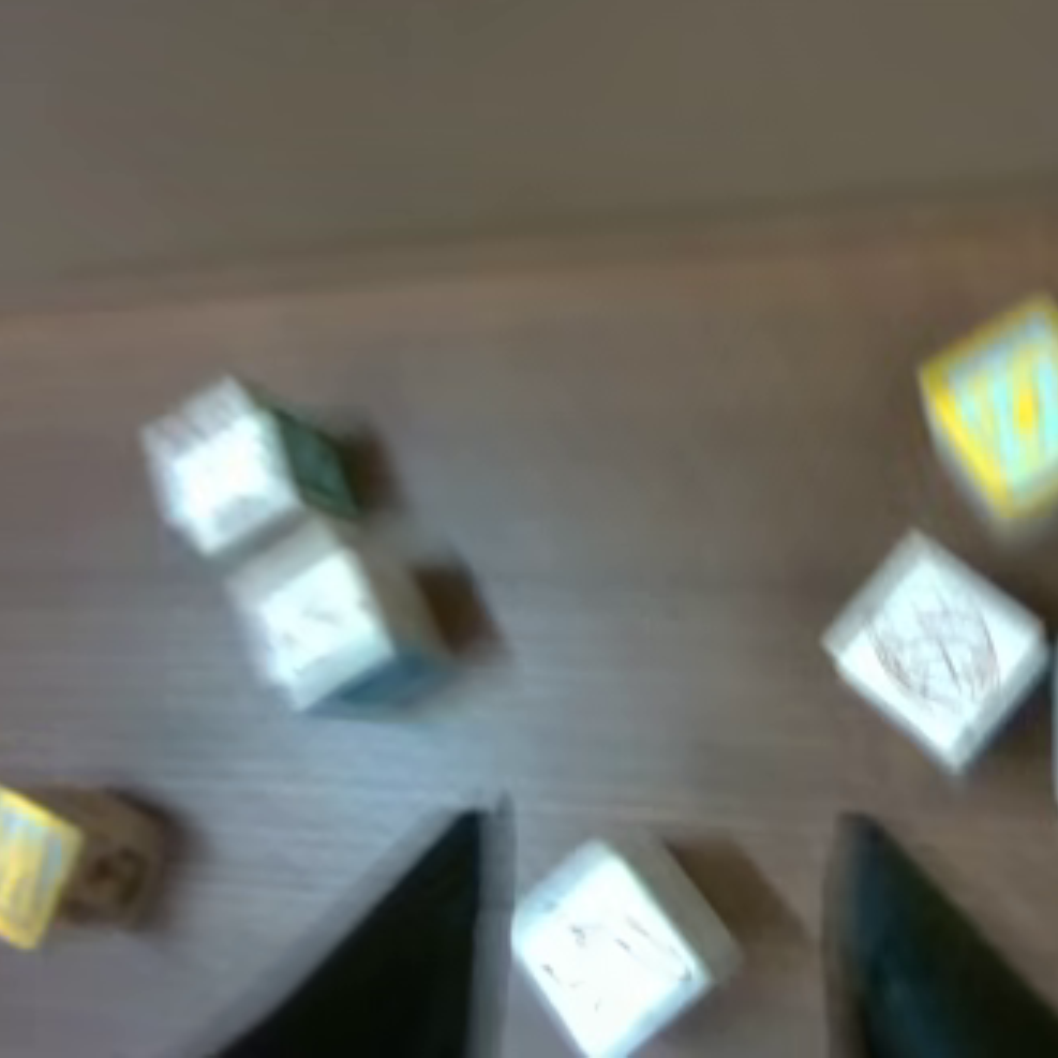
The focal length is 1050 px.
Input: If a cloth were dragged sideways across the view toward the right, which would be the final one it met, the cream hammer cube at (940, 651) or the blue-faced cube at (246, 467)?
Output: the cream hammer cube
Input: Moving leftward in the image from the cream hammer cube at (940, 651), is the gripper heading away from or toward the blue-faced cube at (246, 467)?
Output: toward
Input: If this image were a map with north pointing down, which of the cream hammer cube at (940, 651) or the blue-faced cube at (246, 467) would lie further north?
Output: the cream hammer cube
